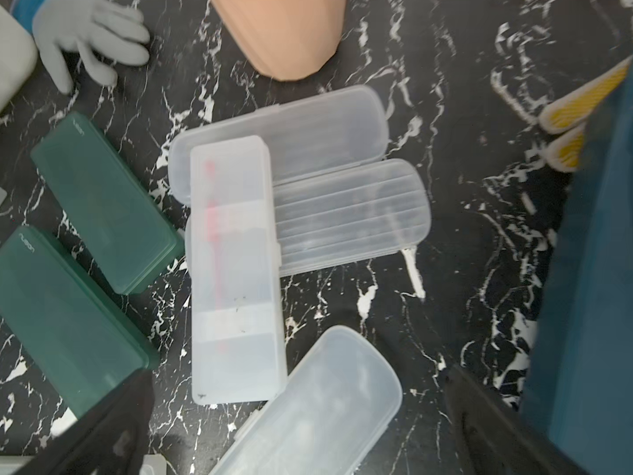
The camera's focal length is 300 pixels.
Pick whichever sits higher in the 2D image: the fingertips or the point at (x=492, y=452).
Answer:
the fingertips
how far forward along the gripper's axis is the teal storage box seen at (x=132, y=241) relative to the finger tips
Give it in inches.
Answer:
6.6 inches
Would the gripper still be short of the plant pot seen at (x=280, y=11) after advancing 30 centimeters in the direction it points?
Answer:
nope
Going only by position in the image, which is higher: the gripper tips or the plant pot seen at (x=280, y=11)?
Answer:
the plant pot seen at (x=280, y=11)
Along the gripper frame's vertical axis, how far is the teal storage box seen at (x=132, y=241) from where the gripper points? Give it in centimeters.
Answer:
down 5.6 centimeters
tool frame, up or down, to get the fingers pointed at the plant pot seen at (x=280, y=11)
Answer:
up
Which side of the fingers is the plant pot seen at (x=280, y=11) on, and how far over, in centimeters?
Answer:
left 1.9 centimeters
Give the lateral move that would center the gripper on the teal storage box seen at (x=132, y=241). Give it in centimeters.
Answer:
left 15.6 centimeters
